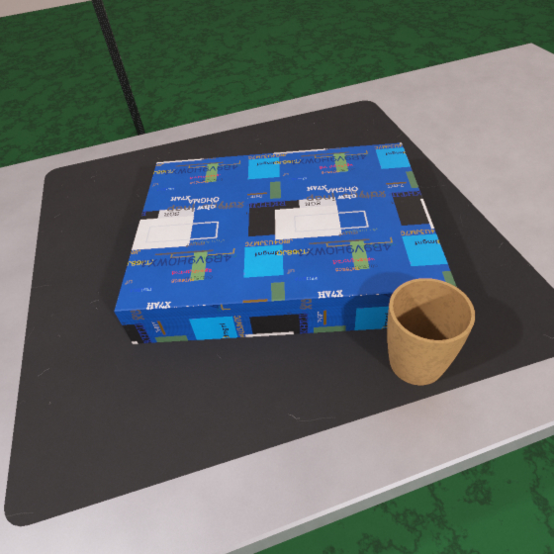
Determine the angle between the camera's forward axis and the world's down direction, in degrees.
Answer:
42
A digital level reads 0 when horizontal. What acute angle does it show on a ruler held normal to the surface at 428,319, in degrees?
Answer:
7
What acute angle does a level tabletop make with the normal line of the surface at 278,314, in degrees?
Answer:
0
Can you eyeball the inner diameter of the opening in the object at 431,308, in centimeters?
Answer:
4.8
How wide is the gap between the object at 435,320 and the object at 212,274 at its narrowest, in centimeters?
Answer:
0.6
